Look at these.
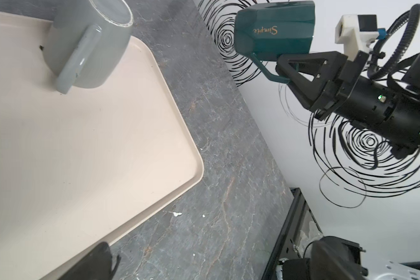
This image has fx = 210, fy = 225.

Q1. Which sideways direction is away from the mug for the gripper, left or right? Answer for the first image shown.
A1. right

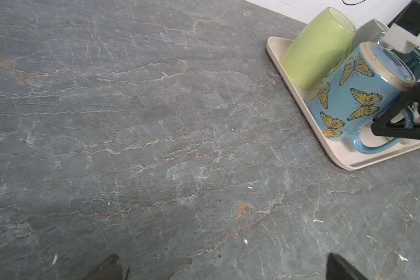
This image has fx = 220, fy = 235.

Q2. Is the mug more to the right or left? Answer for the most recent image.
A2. right

